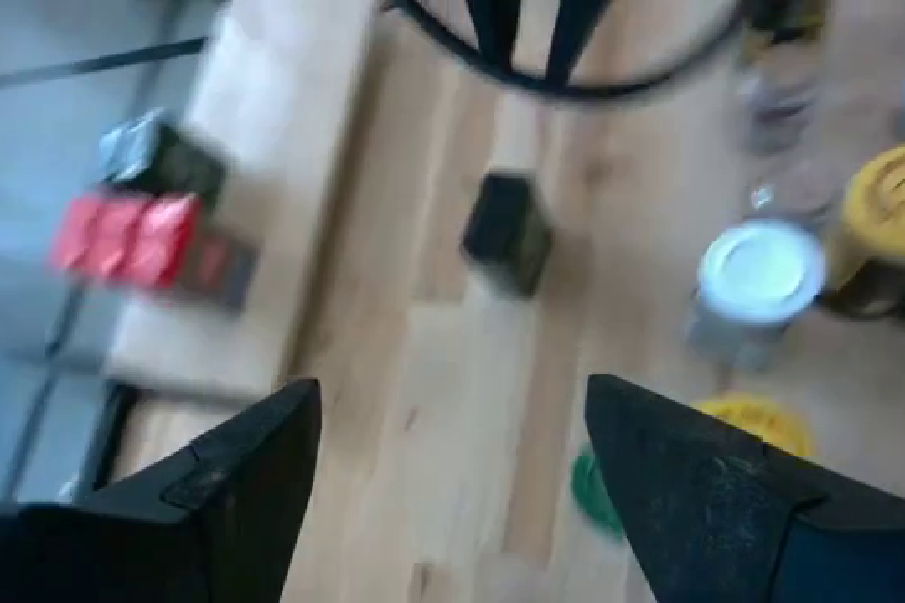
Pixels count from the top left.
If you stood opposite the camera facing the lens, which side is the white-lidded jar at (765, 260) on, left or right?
Left
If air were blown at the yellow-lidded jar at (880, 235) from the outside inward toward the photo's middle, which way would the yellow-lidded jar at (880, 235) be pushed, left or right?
Left
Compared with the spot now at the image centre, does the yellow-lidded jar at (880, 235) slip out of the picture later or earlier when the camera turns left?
Earlier
